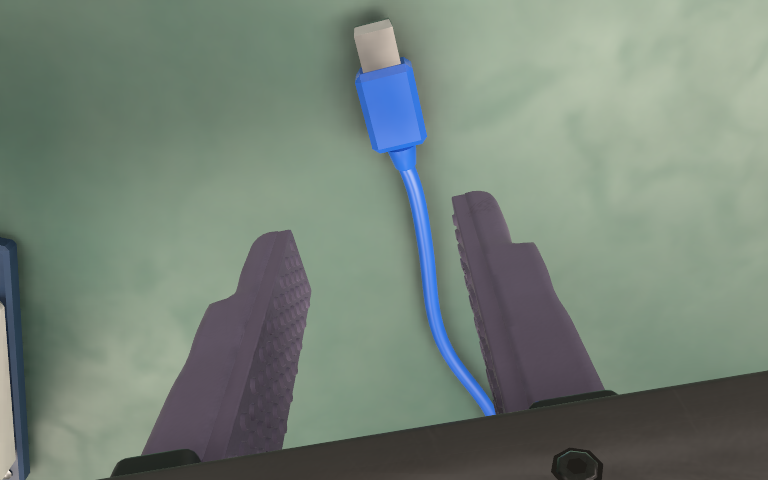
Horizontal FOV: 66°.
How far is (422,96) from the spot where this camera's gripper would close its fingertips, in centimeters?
6.5

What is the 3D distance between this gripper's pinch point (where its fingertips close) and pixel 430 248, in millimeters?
63

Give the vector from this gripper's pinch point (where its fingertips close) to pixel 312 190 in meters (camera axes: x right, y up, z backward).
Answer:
(-0.024, 0.019, -0.057)

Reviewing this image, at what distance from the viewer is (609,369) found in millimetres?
251

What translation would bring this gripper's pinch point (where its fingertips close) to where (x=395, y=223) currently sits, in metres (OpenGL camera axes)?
(0.006, 0.007, -0.064)

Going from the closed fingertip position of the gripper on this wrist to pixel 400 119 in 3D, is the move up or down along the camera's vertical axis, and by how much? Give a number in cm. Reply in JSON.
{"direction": "up", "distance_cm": 3.9}

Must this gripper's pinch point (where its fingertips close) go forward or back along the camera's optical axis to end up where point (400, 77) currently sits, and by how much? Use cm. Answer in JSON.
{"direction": "forward", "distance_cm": 2.4}

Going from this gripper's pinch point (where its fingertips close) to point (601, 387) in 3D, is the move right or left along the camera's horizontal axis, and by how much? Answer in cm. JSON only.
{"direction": "right", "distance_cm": 3.2}

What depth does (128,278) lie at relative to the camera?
0.227m

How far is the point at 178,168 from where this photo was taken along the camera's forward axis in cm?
20.5

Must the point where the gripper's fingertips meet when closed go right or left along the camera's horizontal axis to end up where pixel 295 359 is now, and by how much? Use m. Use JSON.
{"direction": "left", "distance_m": 0.018}

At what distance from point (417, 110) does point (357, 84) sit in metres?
0.020

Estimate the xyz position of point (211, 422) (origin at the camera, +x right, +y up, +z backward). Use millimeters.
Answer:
(-27, -29, -92)

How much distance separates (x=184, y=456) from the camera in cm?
8.3

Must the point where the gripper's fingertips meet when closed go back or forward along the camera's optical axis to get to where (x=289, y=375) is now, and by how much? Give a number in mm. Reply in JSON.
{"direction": "back", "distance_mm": 30}

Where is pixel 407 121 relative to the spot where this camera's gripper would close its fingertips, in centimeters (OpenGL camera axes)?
(0.9, 3.8, -3.1)

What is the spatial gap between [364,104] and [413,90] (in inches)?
0.62

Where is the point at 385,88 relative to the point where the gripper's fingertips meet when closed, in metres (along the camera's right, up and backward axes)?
(0.002, 0.047, -0.026)

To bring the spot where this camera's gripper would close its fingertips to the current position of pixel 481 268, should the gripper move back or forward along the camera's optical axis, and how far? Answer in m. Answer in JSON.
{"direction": "back", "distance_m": 0.038}

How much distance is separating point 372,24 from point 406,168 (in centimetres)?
4.6
